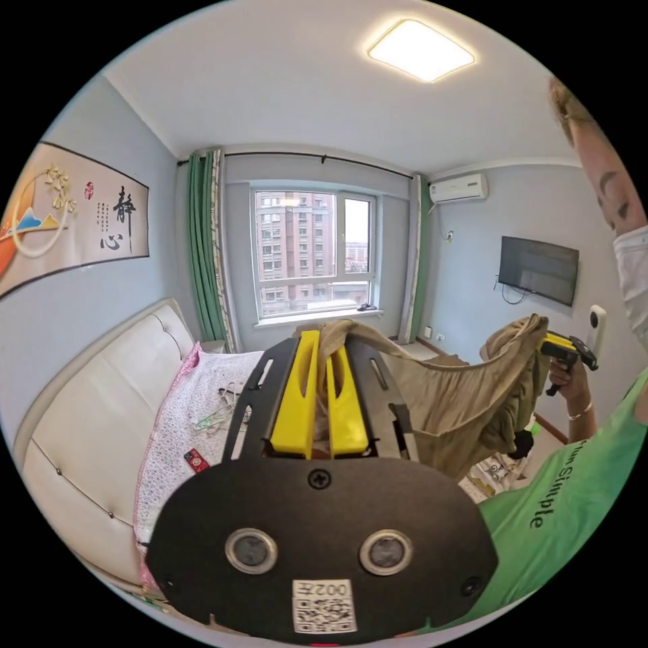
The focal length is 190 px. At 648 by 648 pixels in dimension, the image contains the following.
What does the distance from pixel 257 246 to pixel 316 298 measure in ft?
3.690

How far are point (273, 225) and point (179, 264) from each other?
123.0 centimetres

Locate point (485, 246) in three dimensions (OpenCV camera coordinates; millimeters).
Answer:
(2011, -1055, 1769)

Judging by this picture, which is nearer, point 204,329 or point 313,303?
point 204,329

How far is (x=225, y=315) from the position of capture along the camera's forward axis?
2.020 metres

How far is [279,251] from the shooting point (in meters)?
2.324

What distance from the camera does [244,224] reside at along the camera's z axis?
74.16 inches

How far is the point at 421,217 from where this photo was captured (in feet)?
7.720

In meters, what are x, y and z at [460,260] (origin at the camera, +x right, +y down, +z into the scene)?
(1.879, -0.977, 2.201)

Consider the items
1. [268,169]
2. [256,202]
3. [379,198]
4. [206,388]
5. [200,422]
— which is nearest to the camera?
[200,422]

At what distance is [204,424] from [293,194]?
2.625m

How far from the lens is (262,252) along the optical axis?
7.331 feet

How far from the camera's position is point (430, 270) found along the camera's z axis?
2.737m

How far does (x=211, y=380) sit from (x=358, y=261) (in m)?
2.487

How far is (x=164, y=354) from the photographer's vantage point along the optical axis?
3.402 ft

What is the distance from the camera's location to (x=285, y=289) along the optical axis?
101.42 inches

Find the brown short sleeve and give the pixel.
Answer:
(460, 398)

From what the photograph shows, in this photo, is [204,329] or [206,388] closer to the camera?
[206,388]
